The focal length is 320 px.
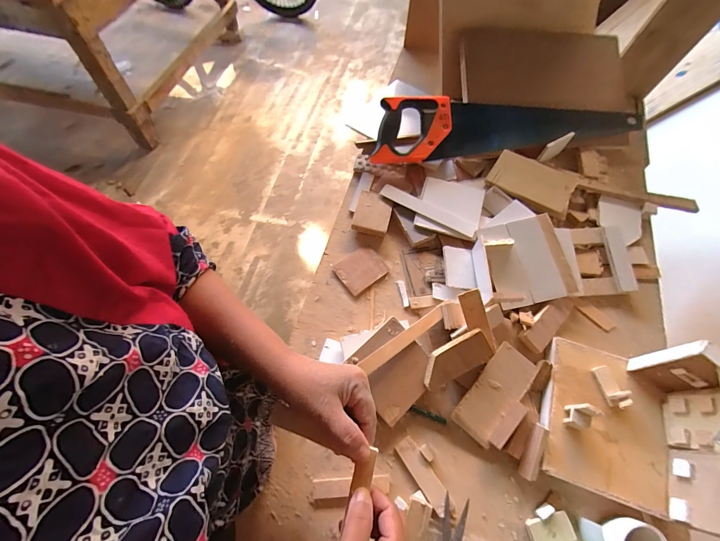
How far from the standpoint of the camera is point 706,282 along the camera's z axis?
79.7 centimetres

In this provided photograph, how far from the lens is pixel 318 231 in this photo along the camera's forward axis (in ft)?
5.105

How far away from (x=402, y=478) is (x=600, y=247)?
475 millimetres

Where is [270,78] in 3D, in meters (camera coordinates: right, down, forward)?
(-0.574, -1.233, 2.076)

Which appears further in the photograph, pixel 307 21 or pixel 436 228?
pixel 307 21

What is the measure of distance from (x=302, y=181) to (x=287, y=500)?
1.506 meters

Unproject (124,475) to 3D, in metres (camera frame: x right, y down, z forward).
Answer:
(-0.150, 0.131, 0.207)

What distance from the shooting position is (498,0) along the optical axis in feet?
2.024

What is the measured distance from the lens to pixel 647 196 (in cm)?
57.4

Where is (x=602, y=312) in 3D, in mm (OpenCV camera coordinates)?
(372, 65, 498)

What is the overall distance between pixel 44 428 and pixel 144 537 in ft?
0.273

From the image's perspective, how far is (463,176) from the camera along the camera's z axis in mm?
598

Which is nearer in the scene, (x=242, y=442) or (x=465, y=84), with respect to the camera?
(x=242, y=442)

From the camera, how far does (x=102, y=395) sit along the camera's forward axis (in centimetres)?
20.6

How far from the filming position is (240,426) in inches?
14.10

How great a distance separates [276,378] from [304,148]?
1671mm

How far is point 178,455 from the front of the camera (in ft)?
0.795

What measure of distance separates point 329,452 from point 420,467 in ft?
0.383

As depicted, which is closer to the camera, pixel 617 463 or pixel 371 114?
pixel 617 463

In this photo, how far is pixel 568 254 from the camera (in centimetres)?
50.6

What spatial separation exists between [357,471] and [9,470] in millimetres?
240

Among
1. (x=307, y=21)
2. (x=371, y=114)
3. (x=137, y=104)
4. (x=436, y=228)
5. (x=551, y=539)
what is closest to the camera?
(x=551, y=539)

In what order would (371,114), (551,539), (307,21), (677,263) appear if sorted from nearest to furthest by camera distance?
(551,539)
(677,263)
(371,114)
(307,21)
